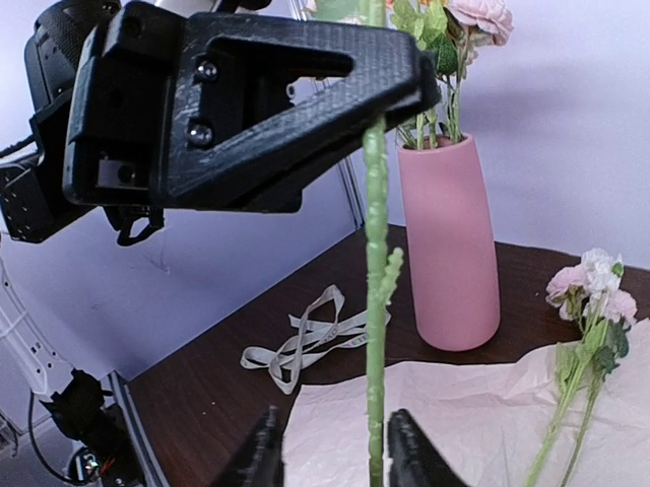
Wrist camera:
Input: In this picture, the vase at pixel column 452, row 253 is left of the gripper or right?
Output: right
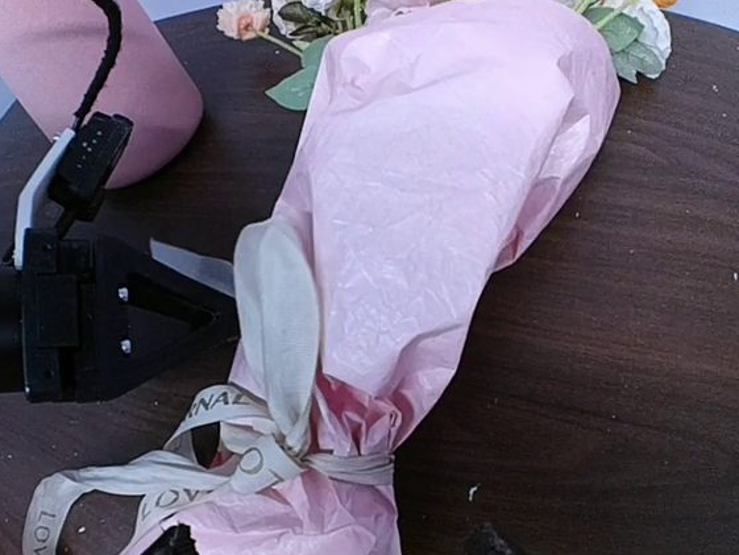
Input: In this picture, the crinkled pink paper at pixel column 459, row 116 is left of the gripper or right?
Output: right
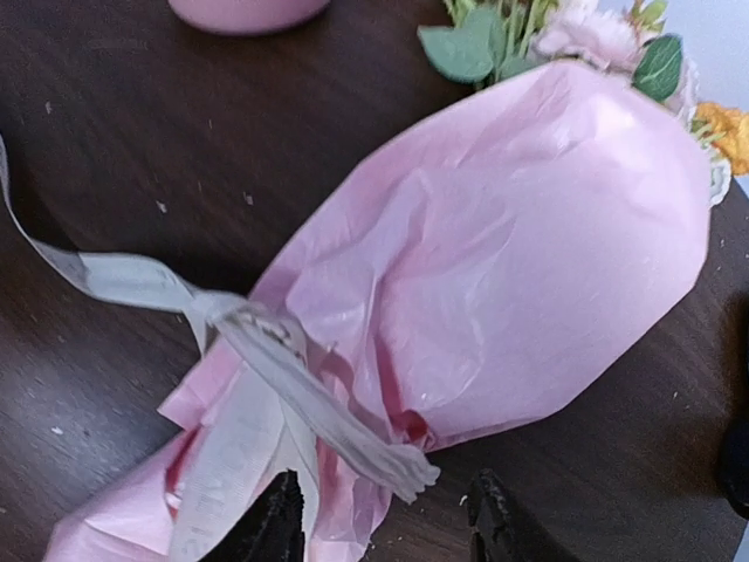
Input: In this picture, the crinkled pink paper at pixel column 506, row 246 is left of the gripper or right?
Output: right
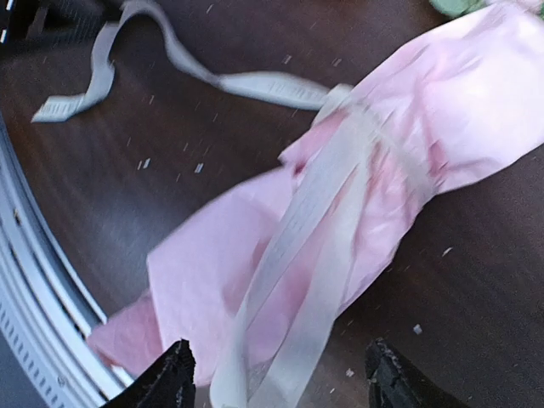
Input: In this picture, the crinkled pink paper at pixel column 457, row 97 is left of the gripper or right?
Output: right
